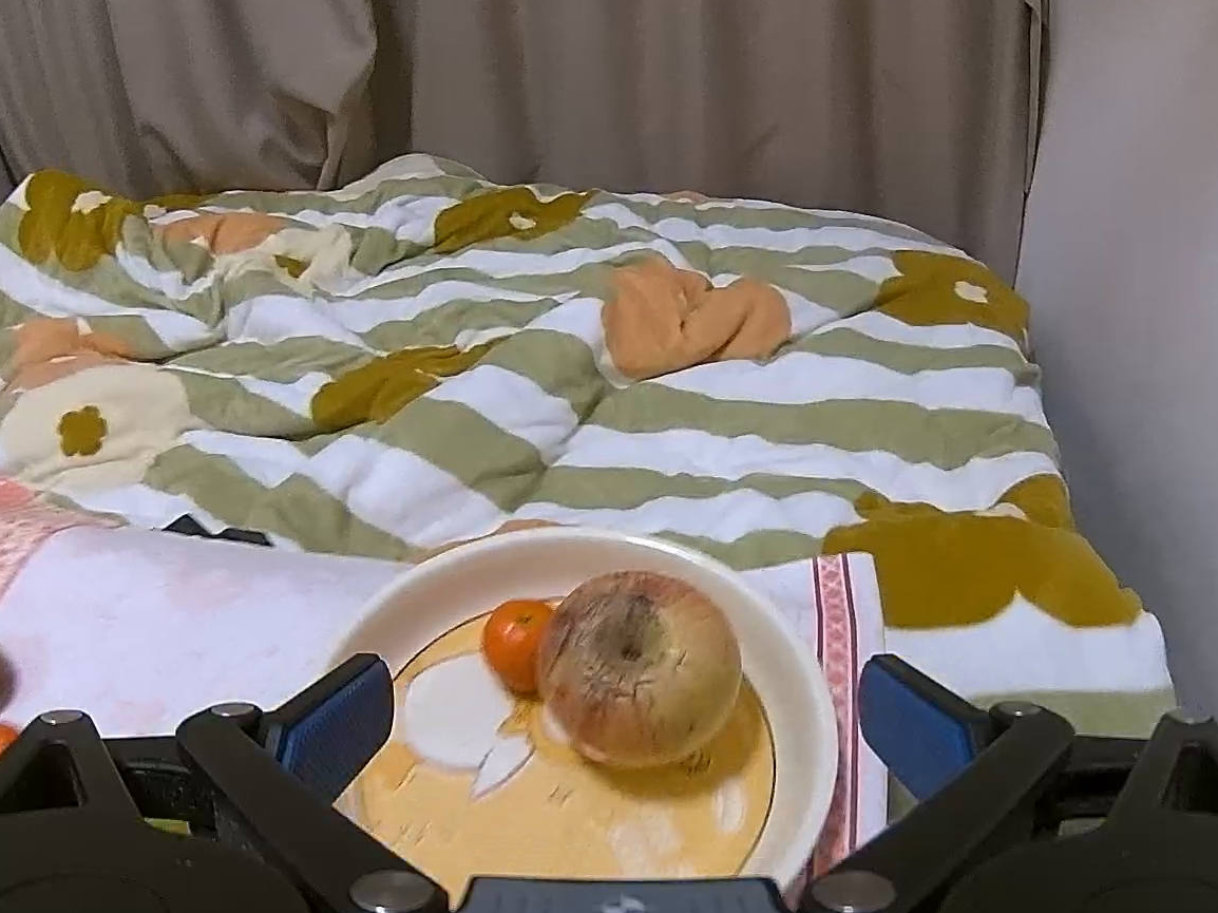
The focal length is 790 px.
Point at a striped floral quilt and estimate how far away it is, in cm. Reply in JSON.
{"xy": [502, 377], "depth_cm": 75.4}
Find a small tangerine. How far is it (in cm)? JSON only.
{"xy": [515, 641], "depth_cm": 30.3}
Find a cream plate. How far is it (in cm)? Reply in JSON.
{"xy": [804, 670], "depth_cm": 28.6}
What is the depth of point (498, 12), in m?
1.179
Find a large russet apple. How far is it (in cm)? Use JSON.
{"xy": [639, 666], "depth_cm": 25.8}
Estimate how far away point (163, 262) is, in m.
0.986
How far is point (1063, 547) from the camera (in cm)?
47.5
